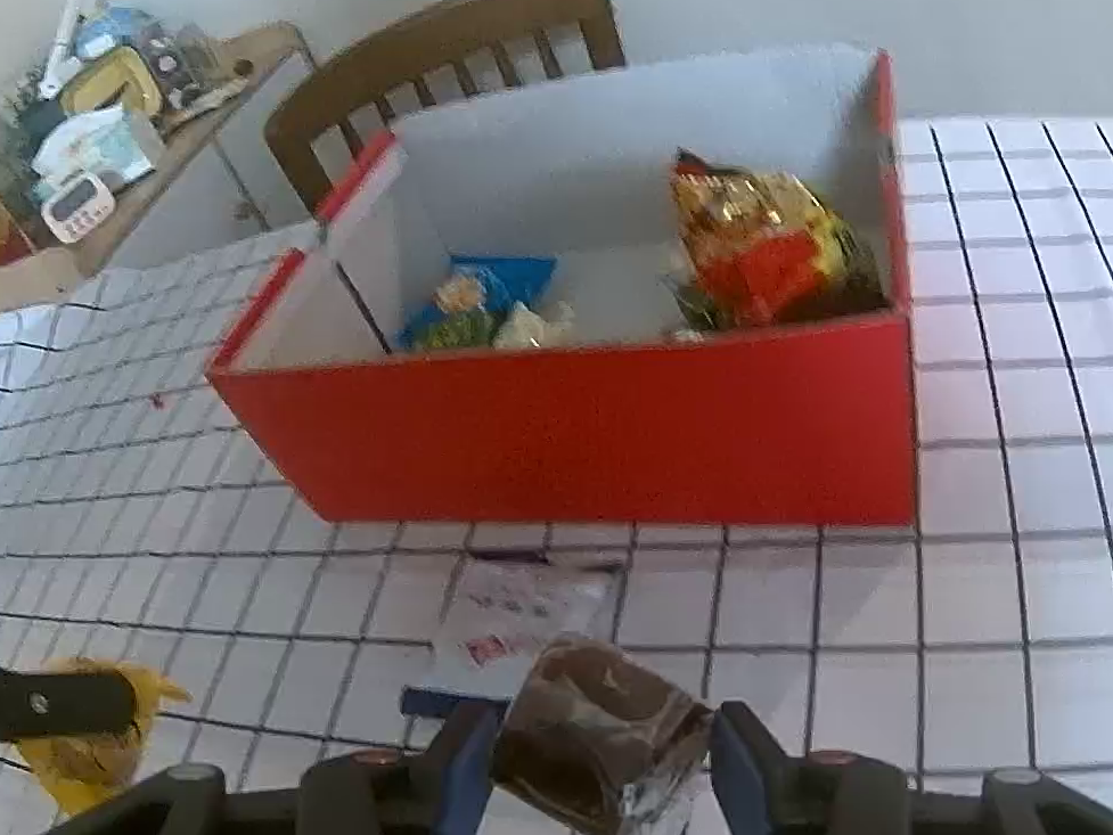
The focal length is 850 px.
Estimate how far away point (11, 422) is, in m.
0.625
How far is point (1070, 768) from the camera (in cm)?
24.0
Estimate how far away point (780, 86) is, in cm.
37.9
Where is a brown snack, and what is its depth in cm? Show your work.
Location: (595, 753)
Edges: (557, 820), (646, 668)
Size in pixels = sqrt((646 - 557)^2 + (820 - 668)^2) = 176 px
Physical size ≈ 3.0 cm
Depth = focal length * physical size / size in pixels = 850 * 3.0 / 176 = 14.5 cm
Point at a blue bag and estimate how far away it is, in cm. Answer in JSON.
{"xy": [487, 292], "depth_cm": 43.4}
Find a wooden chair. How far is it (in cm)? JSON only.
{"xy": [452, 65], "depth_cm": 95.3}
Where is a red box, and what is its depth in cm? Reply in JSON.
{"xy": [623, 431], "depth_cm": 29.7}
